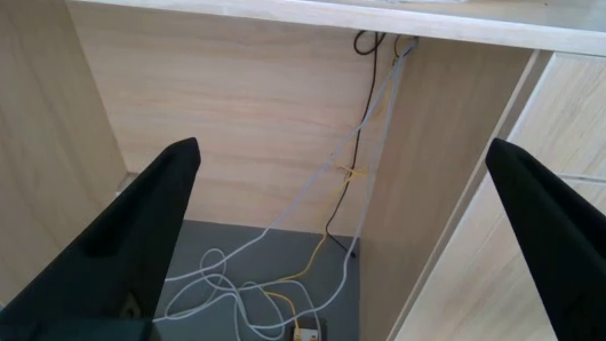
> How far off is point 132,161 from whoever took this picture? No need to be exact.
1145 millimetres
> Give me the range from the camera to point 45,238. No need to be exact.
868 millimetres
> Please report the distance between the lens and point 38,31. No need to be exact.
767 millimetres
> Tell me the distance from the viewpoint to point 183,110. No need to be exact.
991 millimetres
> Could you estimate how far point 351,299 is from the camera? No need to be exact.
1125 millimetres
